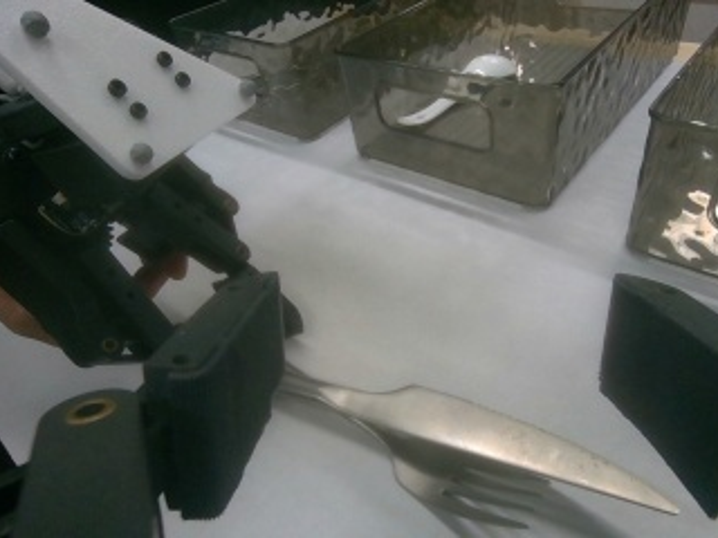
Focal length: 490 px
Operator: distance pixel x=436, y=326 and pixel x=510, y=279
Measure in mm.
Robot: 48 millimetres
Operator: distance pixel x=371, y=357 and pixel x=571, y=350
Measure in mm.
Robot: 90 millimetres
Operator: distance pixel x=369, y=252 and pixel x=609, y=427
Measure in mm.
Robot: 154 millimetres
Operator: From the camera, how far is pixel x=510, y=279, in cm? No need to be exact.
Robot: 25 centimetres
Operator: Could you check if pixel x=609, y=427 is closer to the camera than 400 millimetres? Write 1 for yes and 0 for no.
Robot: 1
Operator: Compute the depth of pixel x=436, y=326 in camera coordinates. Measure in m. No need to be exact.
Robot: 0.23 metres
